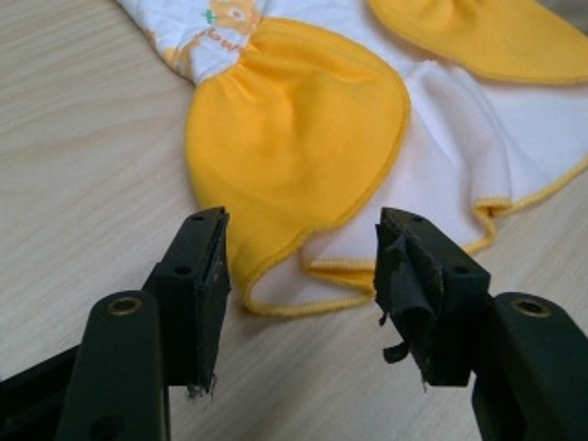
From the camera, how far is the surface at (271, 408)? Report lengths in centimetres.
The z-distance from the camera to the surface at (271, 408) is 11.1 centimeters.

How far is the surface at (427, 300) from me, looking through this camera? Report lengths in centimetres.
The distance between the lens and the surface at (427, 300) is 7.4 centimeters.

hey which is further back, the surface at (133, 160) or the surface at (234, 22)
In terms of distance to the camera, between the surface at (133, 160) and the surface at (234, 22) the larger belongs to the surface at (234, 22).

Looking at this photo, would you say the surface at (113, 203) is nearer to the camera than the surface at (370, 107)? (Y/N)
Y

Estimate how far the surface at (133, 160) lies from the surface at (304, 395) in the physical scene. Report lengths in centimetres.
Measured in 3D, the distance from the surface at (304, 395) to the surface at (133, 160) is 10.0 centimeters.

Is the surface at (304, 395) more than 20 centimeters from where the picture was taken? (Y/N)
N

